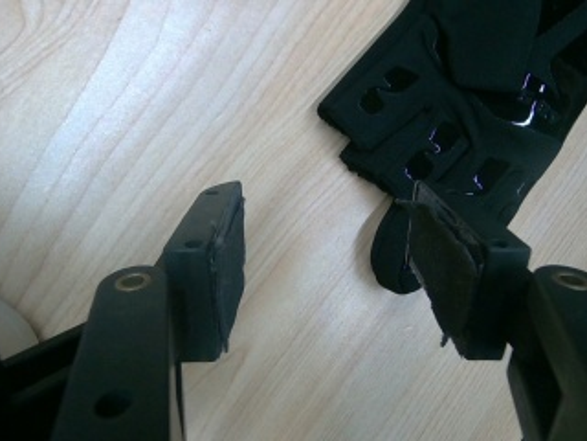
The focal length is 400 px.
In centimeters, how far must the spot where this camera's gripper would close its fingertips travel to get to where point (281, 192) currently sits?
6.3

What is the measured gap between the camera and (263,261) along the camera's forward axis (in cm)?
16.5

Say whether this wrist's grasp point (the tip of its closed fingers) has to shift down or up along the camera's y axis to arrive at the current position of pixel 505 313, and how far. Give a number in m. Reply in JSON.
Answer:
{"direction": "down", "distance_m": 0.023}

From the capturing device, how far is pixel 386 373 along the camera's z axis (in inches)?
6.65

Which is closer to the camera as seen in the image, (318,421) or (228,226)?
(228,226)

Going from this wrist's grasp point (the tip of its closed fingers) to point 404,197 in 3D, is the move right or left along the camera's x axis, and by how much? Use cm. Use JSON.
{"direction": "right", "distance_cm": 3.8}

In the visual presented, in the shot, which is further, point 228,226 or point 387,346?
point 387,346

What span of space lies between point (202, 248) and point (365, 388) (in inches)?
4.71

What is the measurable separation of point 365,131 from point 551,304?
0.358ft

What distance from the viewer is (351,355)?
167mm

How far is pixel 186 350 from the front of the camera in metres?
0.08

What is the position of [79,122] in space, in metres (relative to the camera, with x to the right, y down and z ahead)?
(-0.086, -0.039, 0.161)

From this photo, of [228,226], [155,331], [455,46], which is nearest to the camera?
[155,331]

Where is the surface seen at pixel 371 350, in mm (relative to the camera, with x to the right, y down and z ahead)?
(33, 55, 169)

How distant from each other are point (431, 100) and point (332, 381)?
126 mm

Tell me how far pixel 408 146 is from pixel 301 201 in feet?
0.16

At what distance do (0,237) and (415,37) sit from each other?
0.19m

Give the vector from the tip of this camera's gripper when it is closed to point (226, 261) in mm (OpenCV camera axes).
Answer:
(-22, 14, -18)

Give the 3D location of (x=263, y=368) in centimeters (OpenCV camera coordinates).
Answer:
(-1.2, 6.0, 16.2)

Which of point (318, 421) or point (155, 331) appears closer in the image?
point (155, 331)

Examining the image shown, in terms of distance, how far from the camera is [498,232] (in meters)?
0.08

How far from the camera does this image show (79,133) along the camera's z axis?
0.526ft

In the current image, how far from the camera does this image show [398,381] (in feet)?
0.56

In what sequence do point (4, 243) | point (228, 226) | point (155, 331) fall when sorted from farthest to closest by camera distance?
1. point (4, 243)
2. point (228, 226)
3. point (155, 331)

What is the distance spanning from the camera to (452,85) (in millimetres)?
172

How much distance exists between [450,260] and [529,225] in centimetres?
12.4

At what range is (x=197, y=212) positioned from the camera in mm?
97
